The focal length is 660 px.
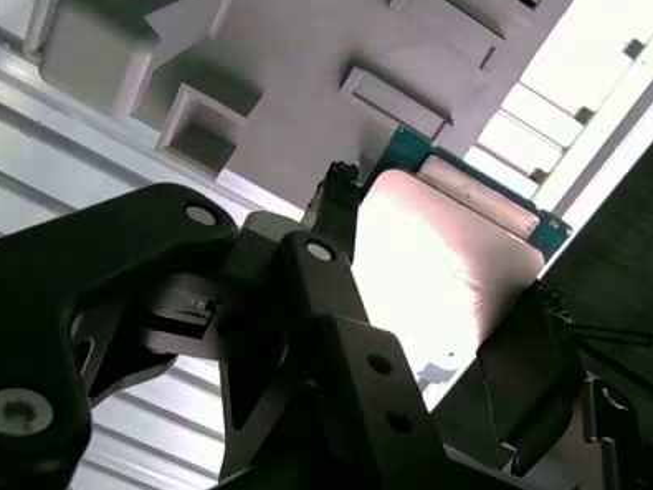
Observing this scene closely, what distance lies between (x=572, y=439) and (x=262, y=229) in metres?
0.065

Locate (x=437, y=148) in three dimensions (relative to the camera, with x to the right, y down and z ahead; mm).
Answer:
(23, -20, 136)

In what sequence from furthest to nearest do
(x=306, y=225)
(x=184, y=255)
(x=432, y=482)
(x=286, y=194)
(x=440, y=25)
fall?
(x=286, y=194) > (x=440, y=25) > (x=306, y=225) > (x=184, y=255) > (x=432, y=482)

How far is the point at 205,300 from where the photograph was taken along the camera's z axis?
0.104m

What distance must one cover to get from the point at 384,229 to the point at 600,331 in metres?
1.316

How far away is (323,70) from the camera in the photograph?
343 millimetres

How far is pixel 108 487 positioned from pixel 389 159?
47.1 cm

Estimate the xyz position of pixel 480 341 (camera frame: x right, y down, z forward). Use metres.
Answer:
(0.036, 0.023, 0.152)

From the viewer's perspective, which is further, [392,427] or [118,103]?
[118,103]

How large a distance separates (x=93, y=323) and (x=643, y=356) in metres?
1.396

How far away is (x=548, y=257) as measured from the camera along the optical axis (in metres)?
0.140

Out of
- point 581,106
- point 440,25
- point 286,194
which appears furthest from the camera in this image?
point 286,194

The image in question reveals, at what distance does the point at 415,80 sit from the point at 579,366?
9.44 inches

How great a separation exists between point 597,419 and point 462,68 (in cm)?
26.0

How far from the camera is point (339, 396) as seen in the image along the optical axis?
78 mm

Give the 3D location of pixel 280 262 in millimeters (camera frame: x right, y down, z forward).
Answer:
(-7, 3, 107)

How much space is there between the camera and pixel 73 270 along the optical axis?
0.276 feet

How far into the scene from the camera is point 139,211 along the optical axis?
101 millimetres

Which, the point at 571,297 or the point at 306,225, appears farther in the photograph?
the point at 571,297

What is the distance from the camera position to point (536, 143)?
353 mm

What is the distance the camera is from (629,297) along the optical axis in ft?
4.289

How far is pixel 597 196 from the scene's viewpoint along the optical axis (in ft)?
1.183

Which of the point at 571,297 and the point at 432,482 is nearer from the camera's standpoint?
the point at 432,482
